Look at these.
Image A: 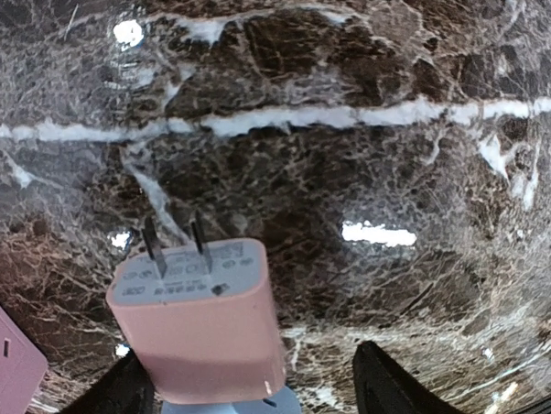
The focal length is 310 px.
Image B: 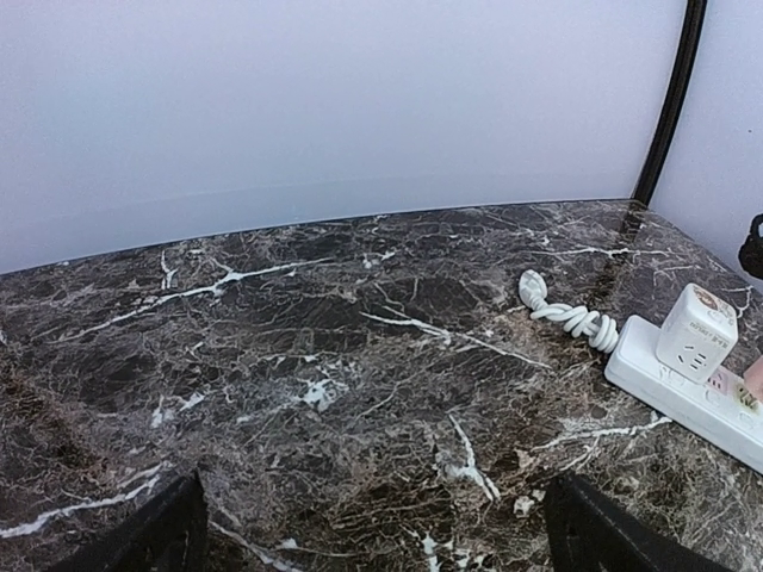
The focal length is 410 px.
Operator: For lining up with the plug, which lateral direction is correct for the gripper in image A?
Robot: left
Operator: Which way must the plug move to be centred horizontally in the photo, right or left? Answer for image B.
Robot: left
